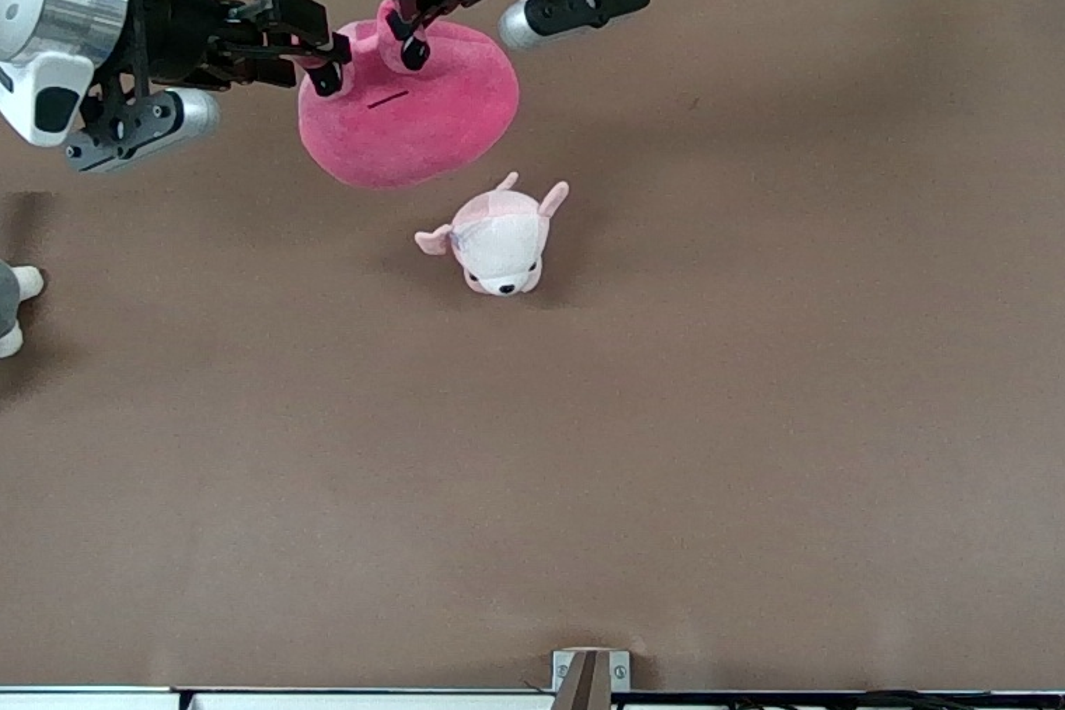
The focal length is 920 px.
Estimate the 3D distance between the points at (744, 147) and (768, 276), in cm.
17.5
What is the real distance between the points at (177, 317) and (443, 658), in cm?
50.5
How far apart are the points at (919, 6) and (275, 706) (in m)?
1.146
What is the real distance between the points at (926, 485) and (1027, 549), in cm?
12.1
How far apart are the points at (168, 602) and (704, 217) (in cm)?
74.3
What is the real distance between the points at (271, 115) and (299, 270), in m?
0.219
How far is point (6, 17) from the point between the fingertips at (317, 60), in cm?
24.8
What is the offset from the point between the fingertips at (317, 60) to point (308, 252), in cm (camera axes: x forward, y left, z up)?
42.6, 13.2, -16.1
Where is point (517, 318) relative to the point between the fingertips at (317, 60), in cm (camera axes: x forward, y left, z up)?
39.0, -12.7, -23.8
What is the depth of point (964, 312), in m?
1.090
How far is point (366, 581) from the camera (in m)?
1.004
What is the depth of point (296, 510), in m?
1.028
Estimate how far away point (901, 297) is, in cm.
110.2
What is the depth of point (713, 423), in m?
1.054
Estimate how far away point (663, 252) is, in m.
1.124
